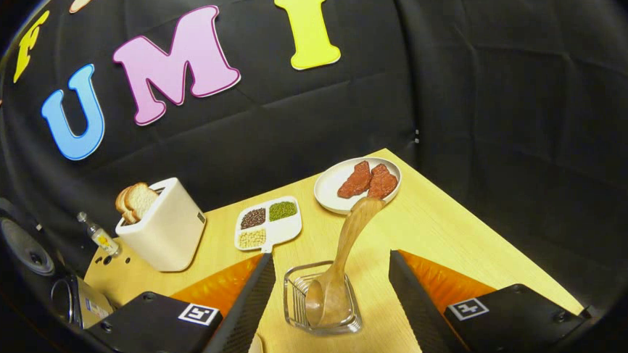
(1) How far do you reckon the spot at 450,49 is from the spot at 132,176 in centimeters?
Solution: Close to 117.1 cm.
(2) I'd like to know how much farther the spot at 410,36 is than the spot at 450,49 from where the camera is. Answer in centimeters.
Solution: 9.8 cm behind.
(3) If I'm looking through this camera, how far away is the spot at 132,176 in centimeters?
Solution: About 59.1 cm from the camera.
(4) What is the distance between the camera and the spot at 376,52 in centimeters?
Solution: Close to 69.7 cm.
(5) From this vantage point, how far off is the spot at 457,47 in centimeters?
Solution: That's 54.3 cm.
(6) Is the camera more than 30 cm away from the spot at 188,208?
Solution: yes
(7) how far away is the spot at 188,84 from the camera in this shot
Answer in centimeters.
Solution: I'd estimate 54.7 cm.
